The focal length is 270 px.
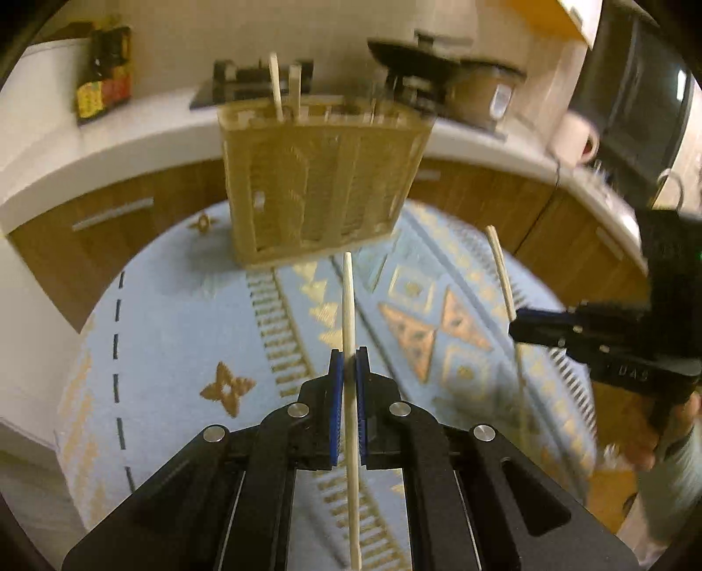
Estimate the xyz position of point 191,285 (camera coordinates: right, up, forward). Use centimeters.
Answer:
(-15.6, 0.6, 23.1)

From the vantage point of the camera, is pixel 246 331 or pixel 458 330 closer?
pixel 246 331

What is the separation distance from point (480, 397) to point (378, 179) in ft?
0.727

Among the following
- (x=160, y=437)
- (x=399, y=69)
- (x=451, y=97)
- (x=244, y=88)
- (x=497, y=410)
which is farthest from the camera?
(x=451, y=97)

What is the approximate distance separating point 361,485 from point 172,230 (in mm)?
329

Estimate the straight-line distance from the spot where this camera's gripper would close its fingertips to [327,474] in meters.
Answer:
0.097

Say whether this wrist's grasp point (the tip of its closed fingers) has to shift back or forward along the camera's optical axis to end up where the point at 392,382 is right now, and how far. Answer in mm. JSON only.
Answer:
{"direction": "back", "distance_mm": 35}

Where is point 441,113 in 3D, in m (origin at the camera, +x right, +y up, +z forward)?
(0.222, 0.436, 0.533)

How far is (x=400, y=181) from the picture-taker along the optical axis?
0.826 ft

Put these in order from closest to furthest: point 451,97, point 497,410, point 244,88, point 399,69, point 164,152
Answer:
point 497,410
point 164,152
point 244,88
point 399,69
point 451,97

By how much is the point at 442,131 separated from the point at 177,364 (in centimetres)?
48.9

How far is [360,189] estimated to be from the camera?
234mm

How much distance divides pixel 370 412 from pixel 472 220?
69.1 cm

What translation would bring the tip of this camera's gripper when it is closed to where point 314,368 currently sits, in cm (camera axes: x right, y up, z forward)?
(-2.9, -2.6, 7.6)

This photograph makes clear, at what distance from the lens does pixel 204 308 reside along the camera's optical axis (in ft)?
0.718

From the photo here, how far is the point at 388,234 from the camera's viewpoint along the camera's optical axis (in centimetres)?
31.5

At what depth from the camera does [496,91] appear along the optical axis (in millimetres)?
659

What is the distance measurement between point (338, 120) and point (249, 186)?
8.4 cm

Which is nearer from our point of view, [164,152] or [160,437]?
[160,437]

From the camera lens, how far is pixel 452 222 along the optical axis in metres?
0.376

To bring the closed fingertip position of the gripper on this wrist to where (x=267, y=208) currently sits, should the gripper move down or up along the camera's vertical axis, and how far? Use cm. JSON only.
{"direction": "up", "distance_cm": 10.3}

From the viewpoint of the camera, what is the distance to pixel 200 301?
8.76 inches

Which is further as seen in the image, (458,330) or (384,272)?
(384,272)

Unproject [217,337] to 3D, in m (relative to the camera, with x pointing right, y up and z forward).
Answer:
(-0.112, -0.039, 0.205)

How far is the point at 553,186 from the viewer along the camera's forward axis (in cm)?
66.3

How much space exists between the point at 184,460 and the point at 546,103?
165.3 cm

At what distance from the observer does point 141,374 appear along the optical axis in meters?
0.166
